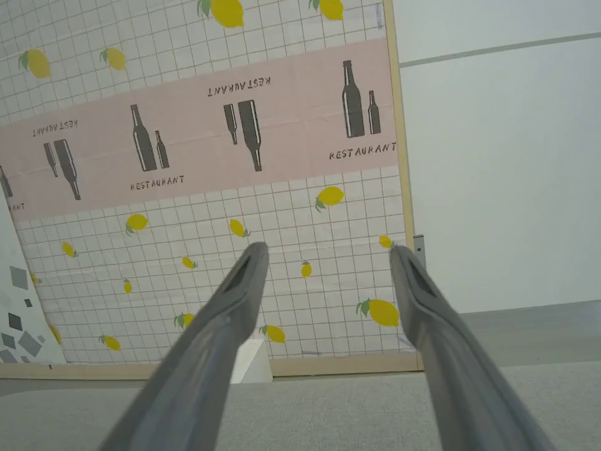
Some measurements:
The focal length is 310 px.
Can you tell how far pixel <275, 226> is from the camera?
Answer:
87.4 centimeters
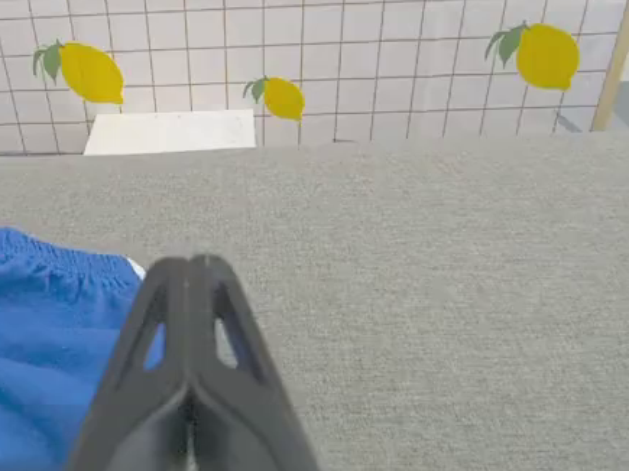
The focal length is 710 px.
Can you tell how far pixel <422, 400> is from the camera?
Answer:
28.7 centimeters
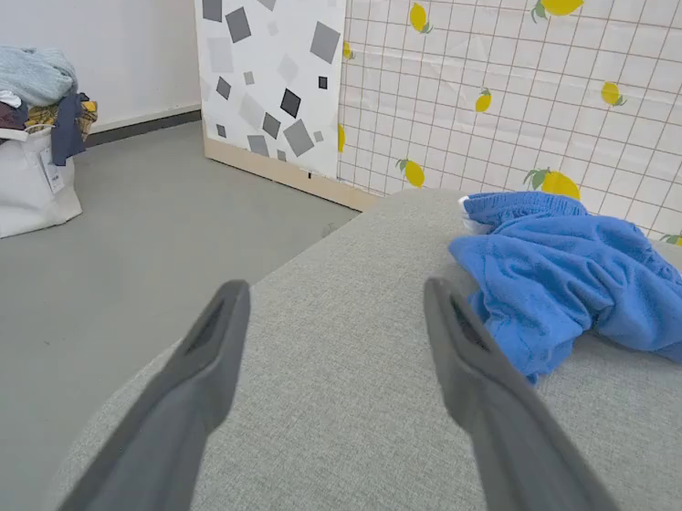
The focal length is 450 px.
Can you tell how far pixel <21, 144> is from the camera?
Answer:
102.0 centimeters
